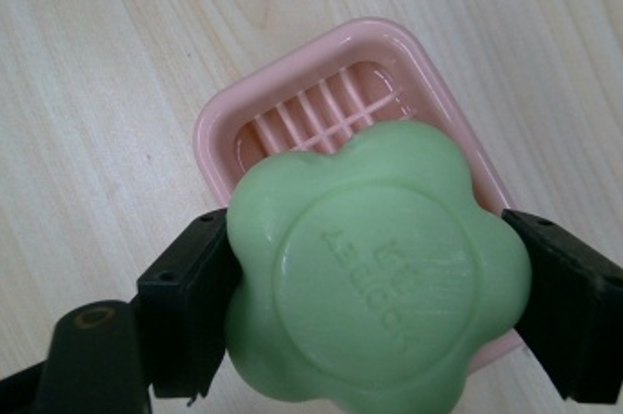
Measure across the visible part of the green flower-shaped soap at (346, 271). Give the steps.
Actual size ≈ 5.6 cm
Opposite edges: (244, 271), (529, 271)
Size in pixels = 529 - 244 = 285 px
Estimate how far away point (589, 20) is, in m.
0.16
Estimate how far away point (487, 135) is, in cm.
16.3
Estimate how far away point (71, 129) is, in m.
0.16
